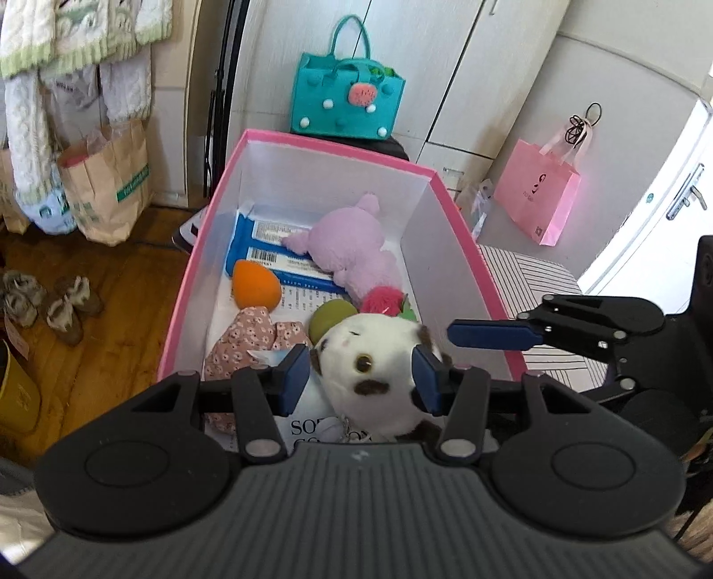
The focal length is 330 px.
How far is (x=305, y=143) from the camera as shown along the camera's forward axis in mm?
294

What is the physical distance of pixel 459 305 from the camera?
256 mm

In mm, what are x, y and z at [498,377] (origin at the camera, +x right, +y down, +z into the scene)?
(92, 67, 198)

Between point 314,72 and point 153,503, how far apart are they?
0.837 metres

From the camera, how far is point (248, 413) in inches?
2.78

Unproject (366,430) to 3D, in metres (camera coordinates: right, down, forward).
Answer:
(0.005, 0.087, 0.174)

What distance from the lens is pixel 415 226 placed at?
13.76 inches

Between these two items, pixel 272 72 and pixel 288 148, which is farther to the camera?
pixel 272 72

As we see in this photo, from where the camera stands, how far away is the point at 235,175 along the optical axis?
270mm

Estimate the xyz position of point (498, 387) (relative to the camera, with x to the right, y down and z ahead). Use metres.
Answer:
(0.042, 0.033, 0.089)

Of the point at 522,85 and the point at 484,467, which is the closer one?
the point at 484,467

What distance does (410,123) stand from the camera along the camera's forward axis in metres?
1.037

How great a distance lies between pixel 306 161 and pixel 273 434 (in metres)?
0.286

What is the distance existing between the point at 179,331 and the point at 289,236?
0.603 ft

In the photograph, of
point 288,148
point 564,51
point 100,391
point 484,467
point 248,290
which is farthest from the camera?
point 564,51

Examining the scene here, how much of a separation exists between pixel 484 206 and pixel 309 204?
104.3 cm

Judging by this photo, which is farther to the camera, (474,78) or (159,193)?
(159,193)

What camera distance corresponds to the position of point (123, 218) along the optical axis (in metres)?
0.803

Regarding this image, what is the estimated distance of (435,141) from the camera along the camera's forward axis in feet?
3.638

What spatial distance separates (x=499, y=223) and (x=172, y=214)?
49.63 inches

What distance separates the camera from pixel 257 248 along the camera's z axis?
0.299 metres

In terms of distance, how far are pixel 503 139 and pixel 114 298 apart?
1.510 metres

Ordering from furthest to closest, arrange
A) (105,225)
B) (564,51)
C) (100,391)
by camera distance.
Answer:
(564,51) > (105,225) > (100,391)
